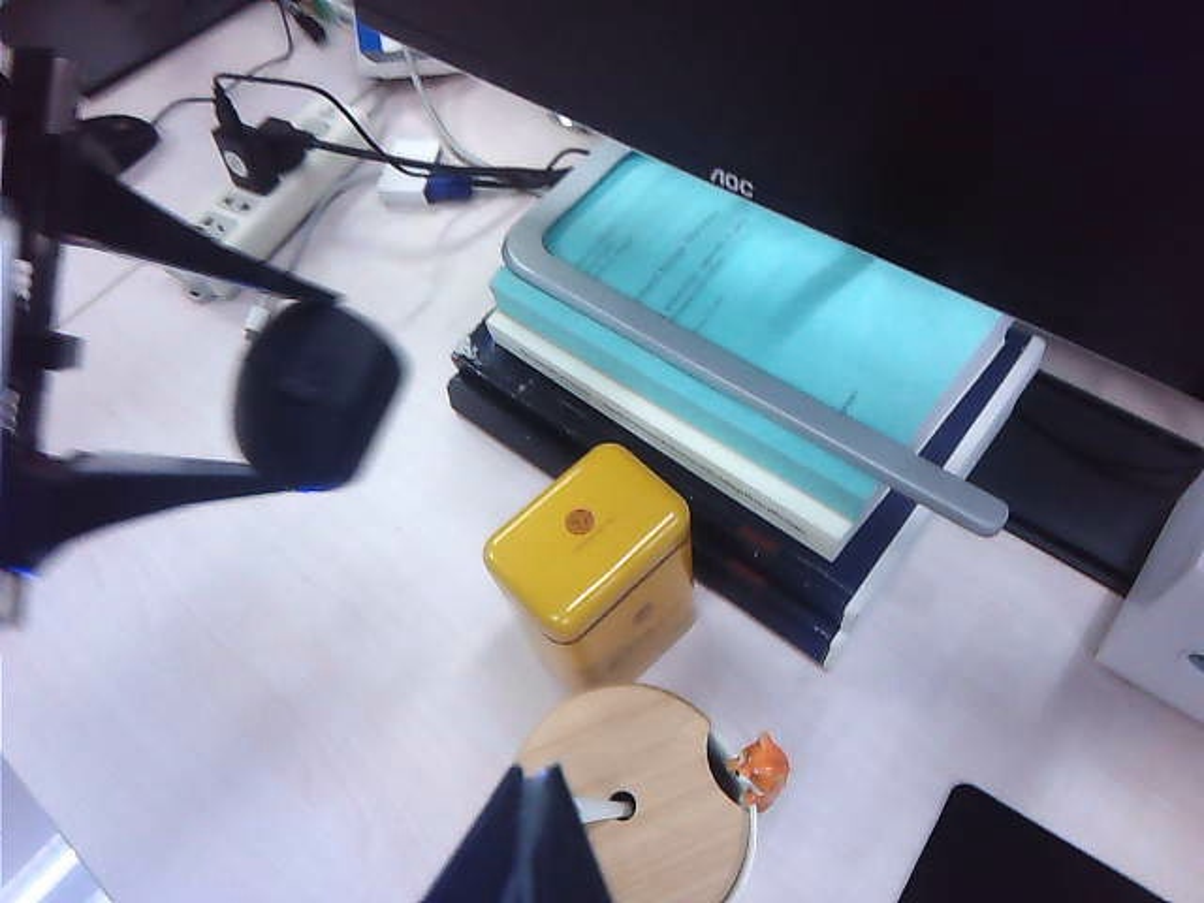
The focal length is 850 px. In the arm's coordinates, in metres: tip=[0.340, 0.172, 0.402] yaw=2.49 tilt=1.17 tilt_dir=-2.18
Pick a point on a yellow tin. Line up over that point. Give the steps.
Yellow tin: pixel (591, 559)
Spot straight below the gripper: below the picture
Error right in the picture ≈ -0.026 m
Error up in the picture ≈ 0.148 m
Picture right, in the arm's axes = (cos(yaw), sin(yaw)) = (cos(2.49), sin(2.49)) = (-0.795, 0.606)
Picture up, in the arm's axes = (-sin(yaw), cos(yaw)) = (-0.606, -0.795)
Move = error right × picture right + error up × picture up = -0.026 × (-0.795, 0.606) + 0.148 × (-0.606, -0.795) = (-0.069, -0.133) m
Target = tip + move = (0.340, 0.172) + (-0.069, -0.133) = (0.271, 0.039) m
Length of the move = √((-0.069)² + (-0.133)²) = 0.150 m
Lined up before moving (within 0.02 m)? 0.150 ≥ 0.02, so no
